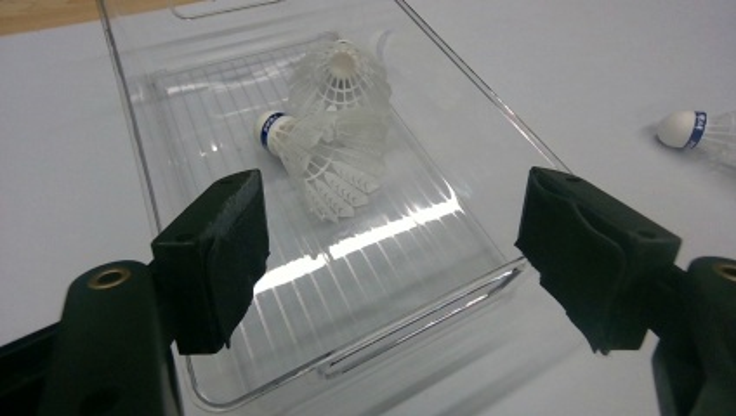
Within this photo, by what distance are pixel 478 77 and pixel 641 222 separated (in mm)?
257

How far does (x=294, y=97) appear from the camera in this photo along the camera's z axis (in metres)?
0.237

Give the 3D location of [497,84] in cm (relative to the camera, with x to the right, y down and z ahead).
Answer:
(10.5, -10.1, 30.5)

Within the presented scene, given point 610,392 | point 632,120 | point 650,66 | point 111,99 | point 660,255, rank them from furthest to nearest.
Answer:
1. point 650,66
2. point 632,120
3. point 111,99
4. point 610,392
5. point 660,255

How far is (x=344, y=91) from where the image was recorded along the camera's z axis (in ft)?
0.891

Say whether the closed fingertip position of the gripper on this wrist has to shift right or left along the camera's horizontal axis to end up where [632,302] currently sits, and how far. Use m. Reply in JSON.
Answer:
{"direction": "right", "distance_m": 0.043}

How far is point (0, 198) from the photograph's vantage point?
0.216m

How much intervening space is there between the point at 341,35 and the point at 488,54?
0.129 metres

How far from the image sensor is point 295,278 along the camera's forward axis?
203 mm

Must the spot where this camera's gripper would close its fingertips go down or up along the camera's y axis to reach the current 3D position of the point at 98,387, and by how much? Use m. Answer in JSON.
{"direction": "down", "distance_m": 0.022}

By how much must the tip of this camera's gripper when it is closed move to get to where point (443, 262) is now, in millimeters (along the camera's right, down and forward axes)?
(33, 29, 103)

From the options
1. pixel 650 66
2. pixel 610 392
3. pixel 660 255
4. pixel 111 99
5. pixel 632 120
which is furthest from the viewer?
pixel 650 66

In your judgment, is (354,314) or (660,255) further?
(354,314)

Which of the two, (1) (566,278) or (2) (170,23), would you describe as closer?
(1) (566,278)

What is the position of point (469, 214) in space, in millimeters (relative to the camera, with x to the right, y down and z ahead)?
(63, 3, 234)

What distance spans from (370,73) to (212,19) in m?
0.166

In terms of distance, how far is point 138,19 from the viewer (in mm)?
317

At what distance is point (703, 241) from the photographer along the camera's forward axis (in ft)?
0.772

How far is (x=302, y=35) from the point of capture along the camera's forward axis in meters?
0.321

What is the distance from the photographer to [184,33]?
0.311 metres

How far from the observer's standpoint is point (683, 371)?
59 mm

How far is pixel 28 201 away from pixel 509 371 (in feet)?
0.922

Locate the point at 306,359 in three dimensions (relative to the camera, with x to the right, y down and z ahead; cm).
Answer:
(-3.0, 7.3, 18.2)

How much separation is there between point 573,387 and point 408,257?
0.339 ft

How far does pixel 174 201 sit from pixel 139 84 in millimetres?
115

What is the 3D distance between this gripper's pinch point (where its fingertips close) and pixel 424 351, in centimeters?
10.5

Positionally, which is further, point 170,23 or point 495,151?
point 170,23
